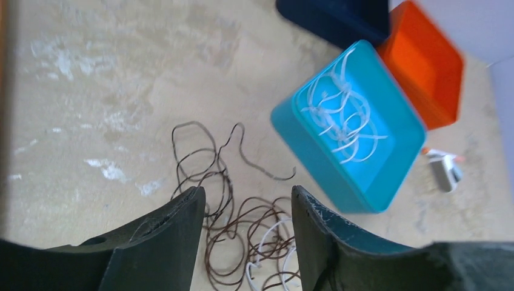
<question>Along the direction of approach, how far does the teal bin @ (309, 160) lie ahead of the tips (metres)? Round it. Number only.</question>
<answer>0.13</answer>
<question>sideways offset the teal bin @ (309, 160) vs gripper
Report lengths in metres. Round it.</question>
<answer>right by 0.07</answer>
